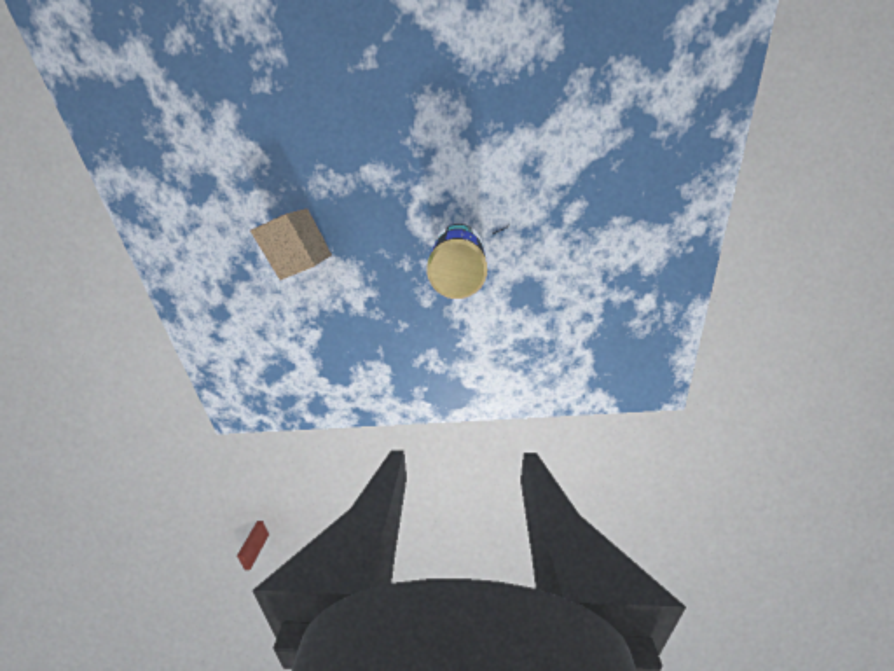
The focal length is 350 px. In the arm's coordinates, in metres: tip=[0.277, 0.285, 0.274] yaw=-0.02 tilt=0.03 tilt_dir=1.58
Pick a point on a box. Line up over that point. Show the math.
Box: at (292, 243)
Going straight down, the gripper lands at: (463, 276)
Offset right in the picture ≈ -0.211 m
Offset up in the picture ≈ 0.025 m
Picture right, in the arm's axes = (cos(yaw), sin(yaw)) = (cos(-0.02), sin(-0.02)) = (1.000, -0.020)
Picture up, in the arm's axes = (-sin(yaw), cos(yaw)) = (0.020, 1.000)
Move = offset right × picture right + offset up × picture up = -0.211 × (1.000, -0.020) + 0.025 × (0.020, 1.000) = (-0.210, 0.029) m
New position = tip + move = (0.277, 0.285) + (-0.210, 0.029) = (0.067, 0.314) m
Length of the move = √((-0.210)² + 0.029²) = 0.212 m
Already lined up (within 0.02 m)? 0.212 ≥ 0.02, so no
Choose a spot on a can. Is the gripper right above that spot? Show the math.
Can: at (458, 262)
Going straight down, the gripper lands at: (463, 276)
Offset right in the picture ≈ -0.006 m
Offset up in the picture ≈ 0.015 m
Picture right, in the arm's axes = (cos(yaw), sin(yaw)) = (cos(-0.02), sin(-0.02)) = (1.000, -0.020)
Picture up, in the arm's axes = (-sin(yaw), cos(yaw)) = (0.020, 1.000)
Move = offset right × picture right + offset up × picture up = -0.006 × (1.000, -0.020) + 0.015 × (0.020, 1.000) = (-0.006, 0.015) m
New position = tip + move = (0.277, 0.285) + (-0.006, 0.015) = (0.271, 0.300) m
Length of the move = √((-0.006)² + 0.015²) = 0.016 m
Lined up (within 0.02 m)? 0.016 < 0.02, so yes
